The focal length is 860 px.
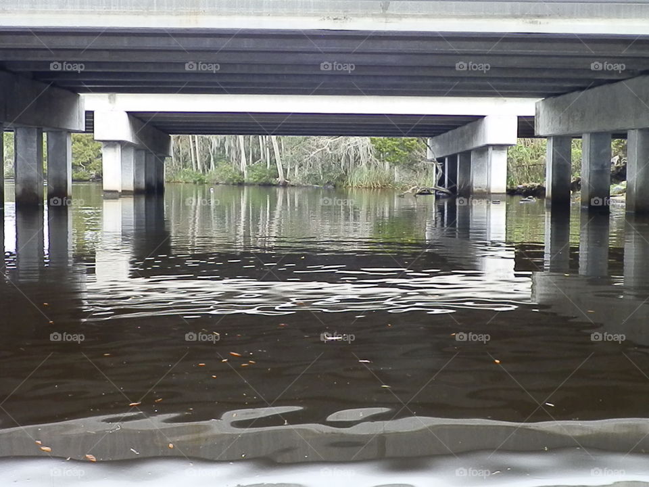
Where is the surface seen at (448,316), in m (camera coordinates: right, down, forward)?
(1.28, 0.76, 8.91)

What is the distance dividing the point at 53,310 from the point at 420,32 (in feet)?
41.3

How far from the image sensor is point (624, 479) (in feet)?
15.0

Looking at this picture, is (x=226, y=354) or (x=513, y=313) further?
(x=513, y=313)

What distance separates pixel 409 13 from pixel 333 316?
470 inches

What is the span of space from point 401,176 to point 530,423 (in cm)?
6475

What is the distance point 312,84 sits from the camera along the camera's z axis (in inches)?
1144

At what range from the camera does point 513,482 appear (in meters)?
4.52

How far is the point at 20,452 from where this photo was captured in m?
4.91

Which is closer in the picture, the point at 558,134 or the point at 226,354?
the point at 226,354

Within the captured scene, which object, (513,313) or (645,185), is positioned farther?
(645,185)

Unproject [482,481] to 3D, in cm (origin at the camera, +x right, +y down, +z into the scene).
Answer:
(83, 125, 454)

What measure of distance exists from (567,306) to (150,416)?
224 inches

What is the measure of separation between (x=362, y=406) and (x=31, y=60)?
1938cm

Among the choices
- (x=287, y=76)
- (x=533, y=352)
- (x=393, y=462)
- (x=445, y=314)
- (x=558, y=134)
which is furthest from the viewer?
(x=558, y=134)

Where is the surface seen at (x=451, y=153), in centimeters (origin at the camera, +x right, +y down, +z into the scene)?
(757, -535, 5156)

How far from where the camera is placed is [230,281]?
37.6 feet

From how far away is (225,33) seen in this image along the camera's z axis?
1950cm

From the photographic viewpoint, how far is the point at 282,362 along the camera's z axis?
695 cm

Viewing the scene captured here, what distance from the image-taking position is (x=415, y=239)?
60.9 feet

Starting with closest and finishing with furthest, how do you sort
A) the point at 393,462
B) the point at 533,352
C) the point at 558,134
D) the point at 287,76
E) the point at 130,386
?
1. the point at 393,462
2. the point at 130,386
3. the point at 533,352
4. the point at 287,76
5. the point at 558,134

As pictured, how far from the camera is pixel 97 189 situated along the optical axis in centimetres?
6425

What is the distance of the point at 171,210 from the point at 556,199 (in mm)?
16437
